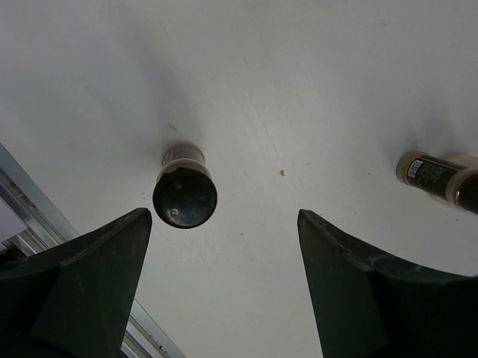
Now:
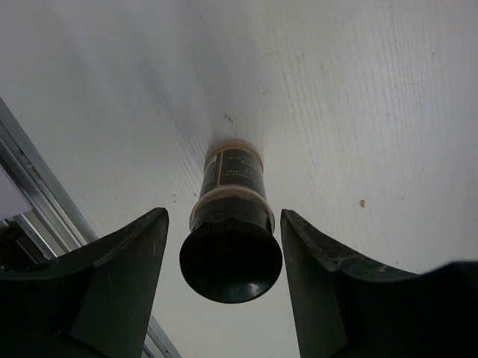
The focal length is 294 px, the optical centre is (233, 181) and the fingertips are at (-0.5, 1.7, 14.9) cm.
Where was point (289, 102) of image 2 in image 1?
[212, 109]
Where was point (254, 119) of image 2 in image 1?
[190, 124]
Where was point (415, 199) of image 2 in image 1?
[318, 162]
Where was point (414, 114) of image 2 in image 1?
[298, 103]
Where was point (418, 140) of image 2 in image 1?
[306, 120]
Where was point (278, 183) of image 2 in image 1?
[218, 168]
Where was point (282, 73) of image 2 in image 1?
[203, 90]
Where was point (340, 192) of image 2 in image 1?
[264, 167]
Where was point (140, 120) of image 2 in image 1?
[108, 139]
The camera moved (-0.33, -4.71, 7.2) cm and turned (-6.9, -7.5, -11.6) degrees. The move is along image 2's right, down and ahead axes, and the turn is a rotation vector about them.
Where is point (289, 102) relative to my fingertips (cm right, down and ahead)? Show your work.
Same point in image 1: (212, 109)
Lens distortion: small
Corrected for the turn = (212, 109) rotated by (6.9, 7.5, 11.6) degrees = (269, 71)
Shift in y = 71 - 102 = -31 px
Pixels from centre = 71 - 181 = -110 px
Depth = (focal length * move down - pixels from centre * move ahead) / shift = (294 * (-4.71) - (-110) * 7.2) / (-31) = (-1384.74 - (-792)) / (-31) = -592.74 / (-31) = 19.1 cm
Right of the camera = (x - centre x) * depth / focal length = (289 - 233) * 19.1 / 294 = 3.6 cm
Down from the camera = (y - centre y) * depth / focal length = (102 - 181) * 19.1 / 294 = -5.1 cm
From the fingertips = (right, down, depth) - fingertips = (3.6, -5.1, 19.1) - (-0.5, 1.7, 14.9) = (4.1, -6.8, 4.2) cm
Between the fingers? no
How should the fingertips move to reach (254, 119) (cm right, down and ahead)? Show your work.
Same point in image 1: (190, 124)
Lens distortion: small
Corrected for the turn = (190, 124) rotated by (6.9, 7.5, 11.6) degrees = (244, 83)
Shift in y = 83 - 119 = -36 px
Pixels from centre = 83 - 181 = -98 px
Depth = (focal length * move down - pixels from centre * move ahead) / shift = (294 * (-4.71) - (-98) * 7.2) / (-36) = (-1384.74 - (-705.6)) / (-36) = -679.14 / (-36) = 18.9 cm
Right of the camera = (x - centre x) * depth / focal length = (254 - 233) * 18.9 / 294 = 1.3 cm
Down from the camera = (y - centre y) * depth / focal length = (119 - 181) * 18.9 / 294 = -4.0 cm
From the fingertips = (right, down, depth) - fingertips = (1.3, -4.0, 18.9) - (-0.5, 1.7, 14.9) = (1.8, -5.7, 4.0) cm
Between the fingers? no
